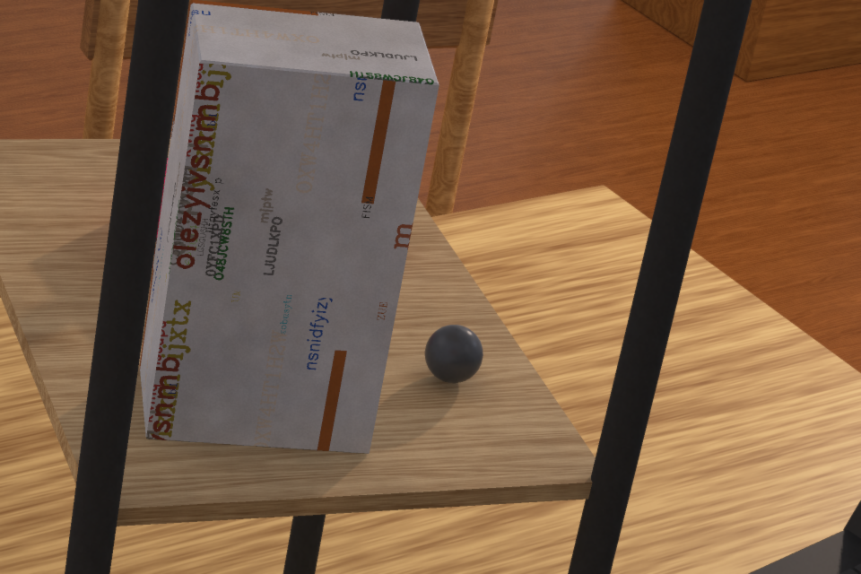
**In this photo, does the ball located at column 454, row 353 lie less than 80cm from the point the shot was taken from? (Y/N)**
N

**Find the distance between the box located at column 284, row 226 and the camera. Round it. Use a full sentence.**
Relative to the camera, the box located at column 284, row 226 sits at a depth of 107cm.

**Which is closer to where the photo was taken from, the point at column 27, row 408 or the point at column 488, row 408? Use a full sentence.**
Of the point at column 27, row 408 and the point at column 488, row 408, the one in front from the camera's view is the point at column 488, row 408.

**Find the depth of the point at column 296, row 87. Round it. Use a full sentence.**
The camera depth at the point at column 296, row 87 is 104cm.

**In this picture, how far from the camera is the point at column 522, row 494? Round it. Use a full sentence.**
In camera coordinates, the point at column 522, row 494 has a depth of 113cm.

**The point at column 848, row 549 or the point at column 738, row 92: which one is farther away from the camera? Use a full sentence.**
Of the pair the point at column 848, row 549 and the point at column 738, row 92, the one farther out is the point at column 738, row 92.

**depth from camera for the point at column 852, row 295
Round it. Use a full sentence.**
The image puts the point at column 852, row 295 at a depth of 383cm.

